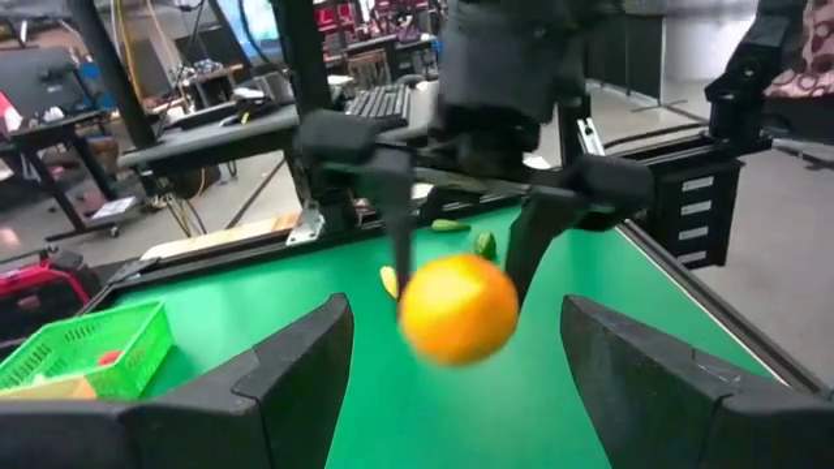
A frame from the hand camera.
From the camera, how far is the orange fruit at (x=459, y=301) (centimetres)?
It's 19.0 cm away.
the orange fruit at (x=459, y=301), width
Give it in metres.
Close to 0.058 m.
